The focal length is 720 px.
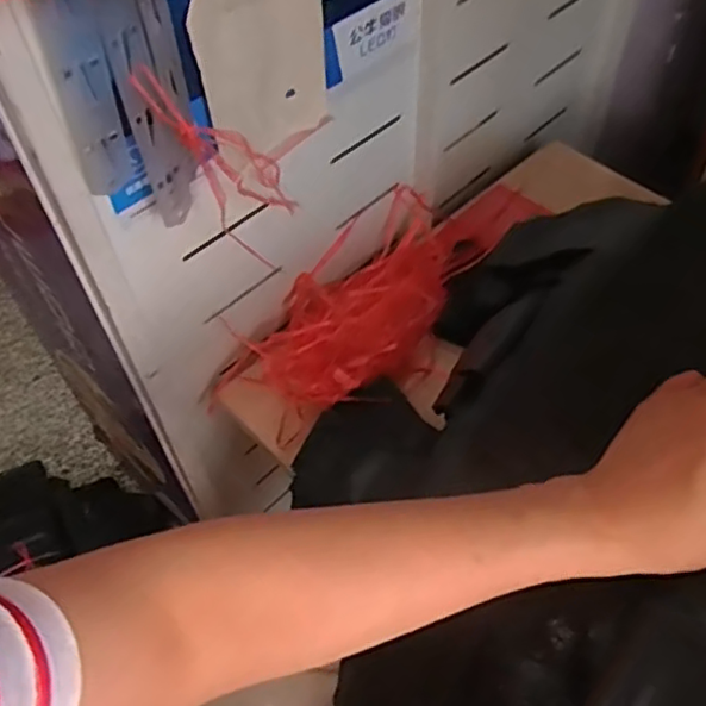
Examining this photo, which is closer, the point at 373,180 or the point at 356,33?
the point at 356,33

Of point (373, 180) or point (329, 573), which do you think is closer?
point (329, 573)

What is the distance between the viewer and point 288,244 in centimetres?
63.9

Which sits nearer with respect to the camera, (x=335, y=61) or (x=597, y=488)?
(x=597, y=488)

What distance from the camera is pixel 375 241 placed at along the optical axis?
729 mm

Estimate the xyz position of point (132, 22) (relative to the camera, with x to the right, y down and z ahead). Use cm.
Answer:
(-11.9, -18.0, 38.3)

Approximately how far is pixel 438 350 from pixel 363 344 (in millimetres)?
73

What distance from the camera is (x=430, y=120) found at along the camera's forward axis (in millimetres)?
676

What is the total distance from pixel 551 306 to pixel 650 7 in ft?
1.81

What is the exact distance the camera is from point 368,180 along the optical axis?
0.67 metres

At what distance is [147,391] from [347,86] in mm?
295

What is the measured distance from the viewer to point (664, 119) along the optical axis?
97.4 cm

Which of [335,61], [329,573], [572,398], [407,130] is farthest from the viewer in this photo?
[407,130]

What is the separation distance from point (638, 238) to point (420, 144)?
249mm

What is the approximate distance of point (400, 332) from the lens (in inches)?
26.27

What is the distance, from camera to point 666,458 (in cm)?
34.5

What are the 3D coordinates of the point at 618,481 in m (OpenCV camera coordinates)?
(0.127, 0.061, 0.351)

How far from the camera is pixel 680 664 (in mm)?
341

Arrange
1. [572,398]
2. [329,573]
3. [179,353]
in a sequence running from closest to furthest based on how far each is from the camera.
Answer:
1. [329,573]
2. [572,398]
3. [179,353]

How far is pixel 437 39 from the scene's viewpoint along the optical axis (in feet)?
2.01

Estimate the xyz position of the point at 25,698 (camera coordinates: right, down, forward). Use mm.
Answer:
(-106, 111, 239)

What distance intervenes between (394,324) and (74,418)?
2.280 ft

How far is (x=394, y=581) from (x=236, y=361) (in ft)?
1.21
